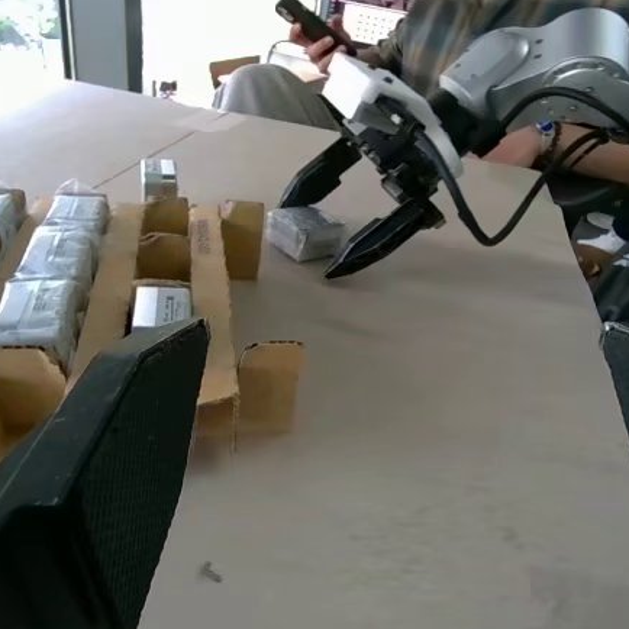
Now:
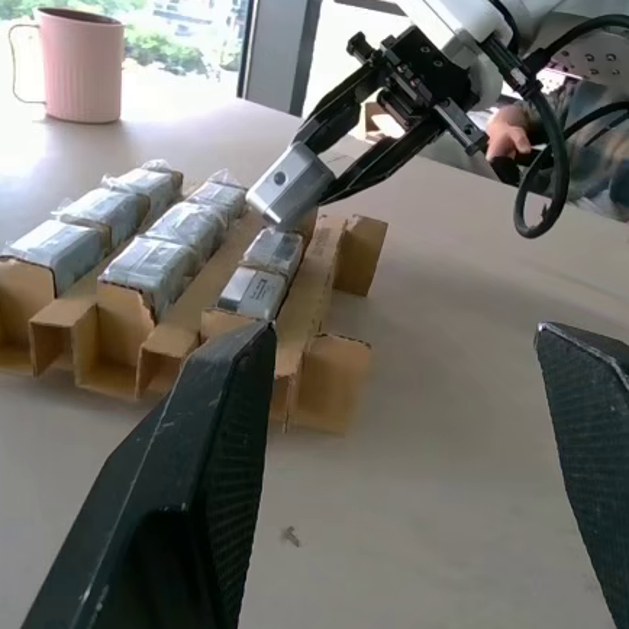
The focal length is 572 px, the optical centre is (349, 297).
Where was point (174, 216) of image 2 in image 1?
[41, 247]
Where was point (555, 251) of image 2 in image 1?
hidden
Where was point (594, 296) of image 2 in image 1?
[473, 241]
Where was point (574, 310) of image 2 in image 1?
[458, 260]
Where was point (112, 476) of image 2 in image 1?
on the gripper
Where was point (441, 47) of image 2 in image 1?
moved
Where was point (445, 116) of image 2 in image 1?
moved
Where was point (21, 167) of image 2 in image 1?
out of view
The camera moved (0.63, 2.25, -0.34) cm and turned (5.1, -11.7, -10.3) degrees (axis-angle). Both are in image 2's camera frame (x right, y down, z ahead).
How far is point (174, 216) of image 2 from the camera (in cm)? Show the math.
Match in image 1: (41, 247)
Lens distortion: small
With the camera's turn undone = (41, 247) rotated by (-5.1, 11.7, 10.3) degrees = (188, 260)
Parallax in y = 260 - 216 = 44 px
Pixels from centre = 260 - 297 = -37 px
Depth = (focal length * move down - pixels from centre * move ahead) / parallax = (572 * 2.25 - (-37) * (-0.34)) / 44 = (1287 - 12.58) / 44 = 1274.42 / 44 = 29.0 cm
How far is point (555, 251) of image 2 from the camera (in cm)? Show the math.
Match in image 1: hidden, so can't triangulate
Depth by eye: about 51.2 cm
